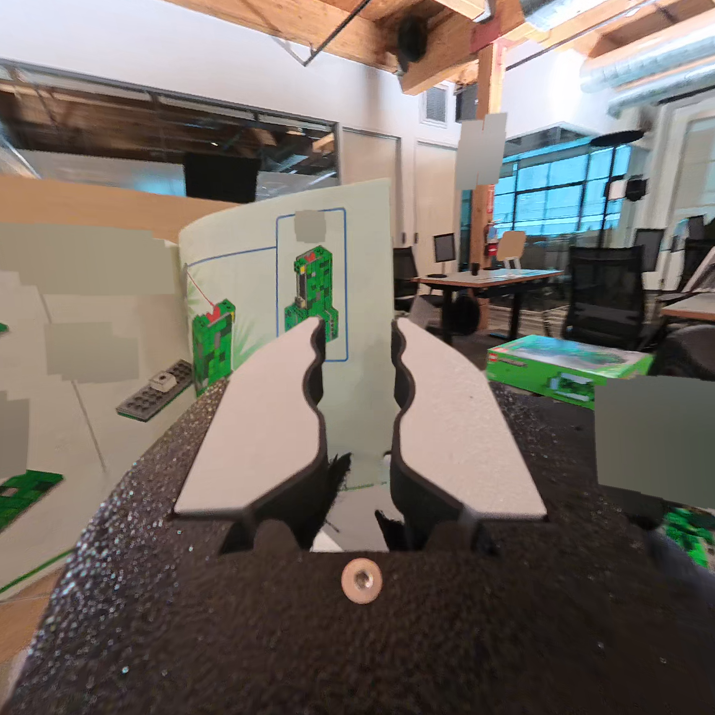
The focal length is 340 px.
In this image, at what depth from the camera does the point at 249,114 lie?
341.2cm

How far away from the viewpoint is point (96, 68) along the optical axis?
8.654 ft

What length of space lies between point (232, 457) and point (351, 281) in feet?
0.417

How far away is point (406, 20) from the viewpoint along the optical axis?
139.06 inches

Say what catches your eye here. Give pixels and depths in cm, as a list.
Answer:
- green box (566, 366): 69.8 cm

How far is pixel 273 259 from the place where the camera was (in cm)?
19.7

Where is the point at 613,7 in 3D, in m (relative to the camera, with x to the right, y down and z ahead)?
(2.693, -3.690, 3.433)

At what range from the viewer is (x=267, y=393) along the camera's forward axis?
3.52 inches

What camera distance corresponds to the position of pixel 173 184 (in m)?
3.223

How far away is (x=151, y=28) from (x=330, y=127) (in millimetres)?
1815

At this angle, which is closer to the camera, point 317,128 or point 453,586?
point 453,586

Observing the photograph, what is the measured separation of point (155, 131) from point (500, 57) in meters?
3.423

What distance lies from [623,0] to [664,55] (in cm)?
71.7

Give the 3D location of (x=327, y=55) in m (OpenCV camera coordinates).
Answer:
(-0.336, -3.307, 3.581)

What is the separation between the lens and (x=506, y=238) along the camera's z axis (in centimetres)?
271.5

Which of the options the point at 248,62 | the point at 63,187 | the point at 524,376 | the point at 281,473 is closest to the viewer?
the point at 281,473

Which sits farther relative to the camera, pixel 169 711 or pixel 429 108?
pixel 429 108

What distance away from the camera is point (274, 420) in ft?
0.269
